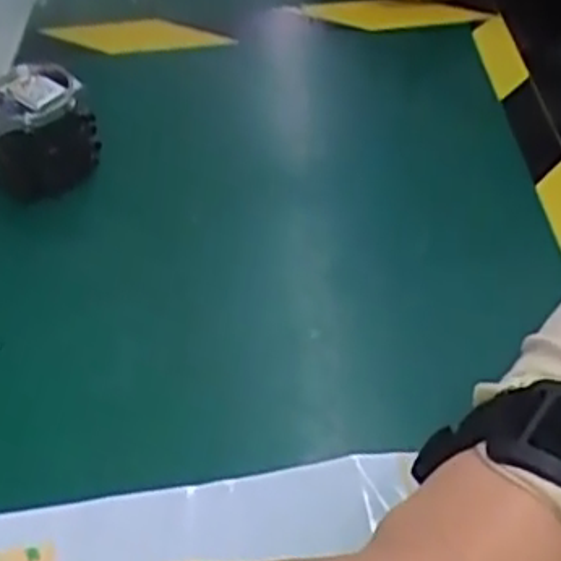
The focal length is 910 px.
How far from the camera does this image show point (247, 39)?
56.4cm

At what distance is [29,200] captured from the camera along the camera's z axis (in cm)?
45.6

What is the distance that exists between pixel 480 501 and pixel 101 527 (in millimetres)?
138

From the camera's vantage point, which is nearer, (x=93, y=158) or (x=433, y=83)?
(x=93, y=158)

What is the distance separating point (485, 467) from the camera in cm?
25.2

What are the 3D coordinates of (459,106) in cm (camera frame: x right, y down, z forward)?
(10.0, -9.7, 50.6)

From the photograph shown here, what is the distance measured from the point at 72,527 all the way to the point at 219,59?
1.093 ft

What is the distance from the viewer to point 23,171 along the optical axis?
1.454 feet

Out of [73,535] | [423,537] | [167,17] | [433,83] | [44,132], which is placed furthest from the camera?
[167,17]

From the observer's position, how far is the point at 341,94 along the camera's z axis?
536mm

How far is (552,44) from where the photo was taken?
2.345ft

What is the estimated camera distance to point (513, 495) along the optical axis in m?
0.242

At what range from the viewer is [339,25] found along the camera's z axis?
1.857 feet

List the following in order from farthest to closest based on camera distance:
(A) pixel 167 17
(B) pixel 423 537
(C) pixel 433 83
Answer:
(A) pixel 167 17 → (C) pixel 433 83 → (B) pixel 423 537

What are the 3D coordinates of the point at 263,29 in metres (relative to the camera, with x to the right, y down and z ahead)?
(-0.011, -0.158, 0.568)

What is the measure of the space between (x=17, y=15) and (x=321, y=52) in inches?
7.91

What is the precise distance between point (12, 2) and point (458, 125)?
0.305m

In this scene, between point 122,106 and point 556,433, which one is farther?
point 122,106

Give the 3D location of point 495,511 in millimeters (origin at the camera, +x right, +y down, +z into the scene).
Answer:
(55, 59, 240)

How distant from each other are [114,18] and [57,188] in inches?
7.55

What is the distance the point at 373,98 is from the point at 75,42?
19.7 centimetres

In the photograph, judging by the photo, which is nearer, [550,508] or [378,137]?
[550,508]

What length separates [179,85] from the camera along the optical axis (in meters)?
0.560
